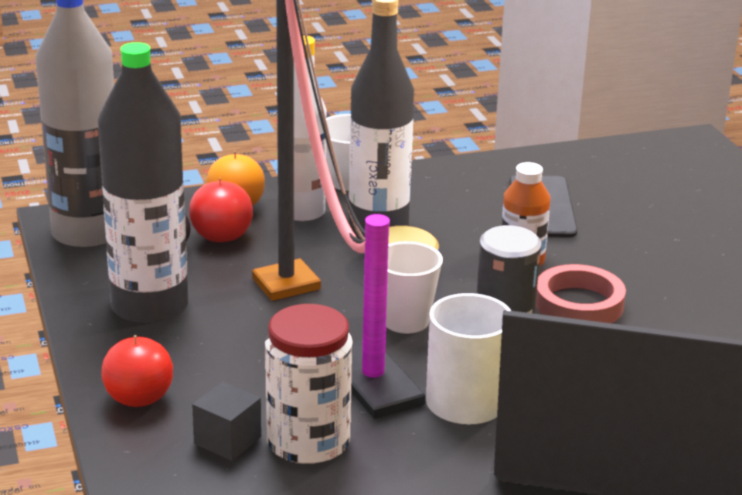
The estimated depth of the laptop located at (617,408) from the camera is 138 centimetres.
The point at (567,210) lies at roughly 195 centimetres from the camera.
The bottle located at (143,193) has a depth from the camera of 163 centimetres.
